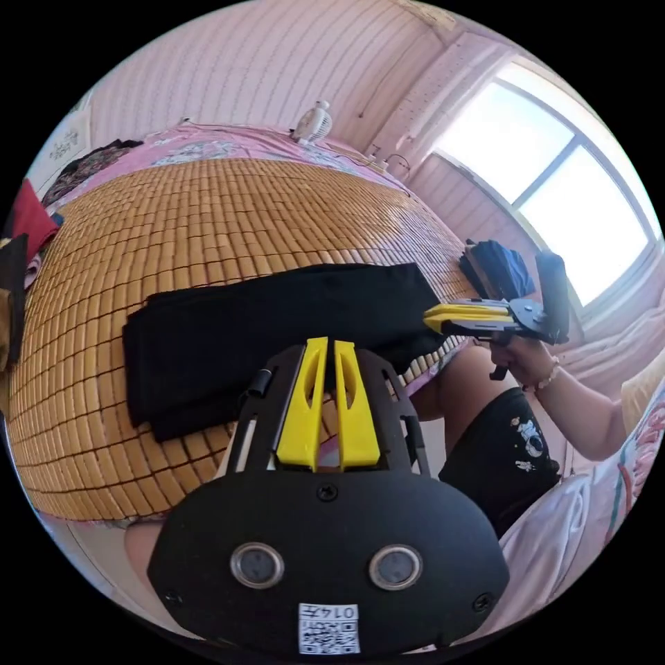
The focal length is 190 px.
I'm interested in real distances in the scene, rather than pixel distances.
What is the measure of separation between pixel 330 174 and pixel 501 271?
0.738 metres

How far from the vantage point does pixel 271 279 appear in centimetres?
25.6

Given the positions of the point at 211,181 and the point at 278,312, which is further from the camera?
the point at 211,181

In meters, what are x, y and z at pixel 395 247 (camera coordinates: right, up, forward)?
(0.163, 0.241, 0.473)

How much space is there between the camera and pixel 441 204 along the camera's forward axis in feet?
4.231

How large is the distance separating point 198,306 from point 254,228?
212mm

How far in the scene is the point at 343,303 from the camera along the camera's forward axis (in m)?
0.280

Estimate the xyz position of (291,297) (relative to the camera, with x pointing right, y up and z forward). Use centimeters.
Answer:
(-5.8, 5.4, 25.3)

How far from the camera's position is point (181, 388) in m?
0.155

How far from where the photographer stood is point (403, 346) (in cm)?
29.7

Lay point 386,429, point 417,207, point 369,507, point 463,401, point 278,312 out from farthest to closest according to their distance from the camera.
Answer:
point 417,207, point 463,401, point 278,312, point 386,429, point 369,507

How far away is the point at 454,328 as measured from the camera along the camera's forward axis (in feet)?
0.698

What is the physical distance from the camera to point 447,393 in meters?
0.377

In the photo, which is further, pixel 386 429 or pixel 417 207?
pixel 417 207

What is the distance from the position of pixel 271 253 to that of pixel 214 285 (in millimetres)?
112

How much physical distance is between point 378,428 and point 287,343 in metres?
0.174

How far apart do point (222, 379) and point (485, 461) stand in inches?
15.36

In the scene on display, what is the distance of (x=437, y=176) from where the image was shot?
1.205 m

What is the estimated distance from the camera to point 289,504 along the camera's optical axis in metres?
0.041

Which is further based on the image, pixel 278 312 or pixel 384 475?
pixel 278 312

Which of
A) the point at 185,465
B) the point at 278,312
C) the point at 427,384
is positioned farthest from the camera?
the point at 427,384

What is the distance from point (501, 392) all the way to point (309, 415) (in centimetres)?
38.6

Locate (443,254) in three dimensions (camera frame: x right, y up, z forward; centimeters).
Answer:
(41.1, 31.2, 62.4)
